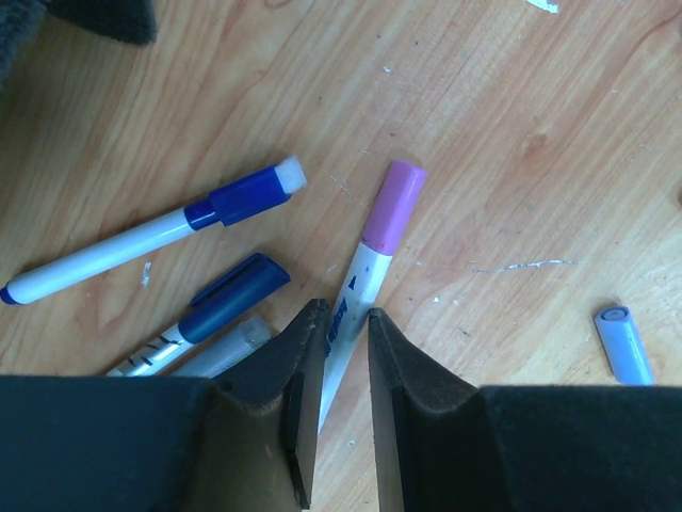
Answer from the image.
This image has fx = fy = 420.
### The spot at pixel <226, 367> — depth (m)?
0.148 m

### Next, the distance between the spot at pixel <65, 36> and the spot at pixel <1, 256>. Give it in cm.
7.8 cm

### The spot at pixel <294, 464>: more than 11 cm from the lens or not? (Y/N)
N

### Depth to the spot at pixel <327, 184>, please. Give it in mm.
143 mm

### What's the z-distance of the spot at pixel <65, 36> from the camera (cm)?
12.8 cm

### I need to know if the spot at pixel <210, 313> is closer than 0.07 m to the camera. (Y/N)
N

